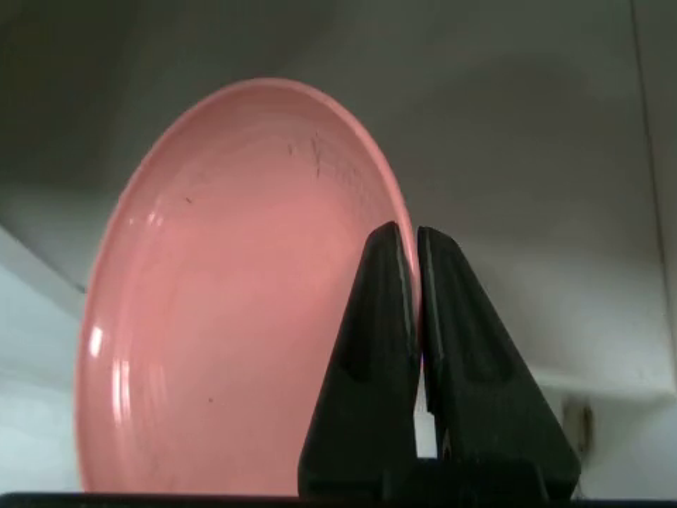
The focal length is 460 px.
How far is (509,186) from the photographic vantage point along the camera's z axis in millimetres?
356

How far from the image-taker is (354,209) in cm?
14.6

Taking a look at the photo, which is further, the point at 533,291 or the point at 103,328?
the point at 533,291

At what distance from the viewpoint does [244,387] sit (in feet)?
0.57

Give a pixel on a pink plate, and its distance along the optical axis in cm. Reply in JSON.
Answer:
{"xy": [239, 295], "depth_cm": 18.2}

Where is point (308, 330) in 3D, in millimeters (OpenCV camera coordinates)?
(-10, 26, 157)

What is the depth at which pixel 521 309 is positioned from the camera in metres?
0.29

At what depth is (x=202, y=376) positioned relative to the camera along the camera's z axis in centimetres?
18.9

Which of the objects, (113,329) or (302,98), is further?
(113,329)

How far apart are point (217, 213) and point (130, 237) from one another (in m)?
0.05

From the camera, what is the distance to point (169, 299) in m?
0.21

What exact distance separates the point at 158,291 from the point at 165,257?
1.6 cm

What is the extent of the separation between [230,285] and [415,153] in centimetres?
25.8

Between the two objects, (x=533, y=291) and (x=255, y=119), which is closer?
(x=255, y=119)

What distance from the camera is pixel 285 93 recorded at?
15.9cm

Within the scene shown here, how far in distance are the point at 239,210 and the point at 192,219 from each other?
27 mm

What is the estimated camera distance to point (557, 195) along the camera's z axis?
341mm

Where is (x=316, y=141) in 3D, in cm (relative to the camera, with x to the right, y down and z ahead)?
(-0.7, -3.8, 15.6)
